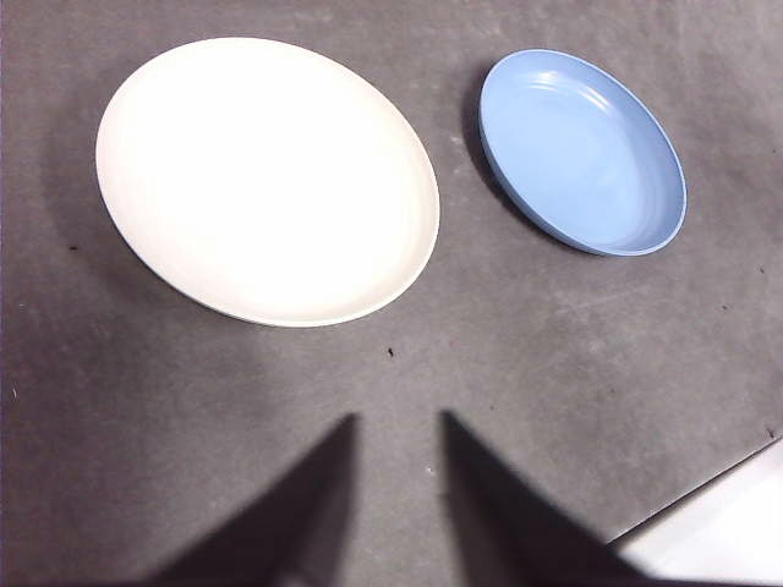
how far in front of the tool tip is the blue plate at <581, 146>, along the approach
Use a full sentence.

Only counting the approach direction, the blue plate at <581, 146> is forward of the fingertip plane by 39.9 centimeters.

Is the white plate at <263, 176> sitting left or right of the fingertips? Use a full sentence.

To center on the white plate at <263, 176>, the arm must translate left.

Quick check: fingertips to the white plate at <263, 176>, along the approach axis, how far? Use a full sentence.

Only counting the approach direction, the white plate at <263, 176> is forward of the fingertip plane by 25.2 centimeters.

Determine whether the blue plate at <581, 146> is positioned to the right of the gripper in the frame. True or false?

True.

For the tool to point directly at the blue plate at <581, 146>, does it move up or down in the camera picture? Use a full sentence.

In image space, the end effector points at the blue plate at <581, 146> after moving up.

